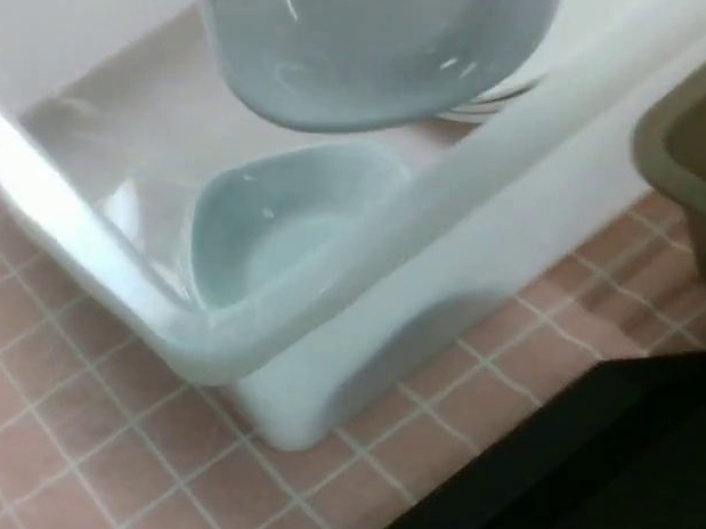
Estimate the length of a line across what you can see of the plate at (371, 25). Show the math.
Actual size ≈ 12.9 cm
Edge pixels: (209, 32), (545, 32)
Size in pixels = 545 - 209 = 336 px
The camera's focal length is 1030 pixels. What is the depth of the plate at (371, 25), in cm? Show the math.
Depth = focal length · actual size / size in pixels = 1030 · 12.9 / 336 = 39.5 cm
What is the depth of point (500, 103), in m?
0.556
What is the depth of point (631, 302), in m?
0.518
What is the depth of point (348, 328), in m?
0.443
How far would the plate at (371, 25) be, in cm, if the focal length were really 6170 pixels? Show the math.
Depth = focal length · actual size / size in pixels = 6170 · 12.9 / 336 = 236.9 cm
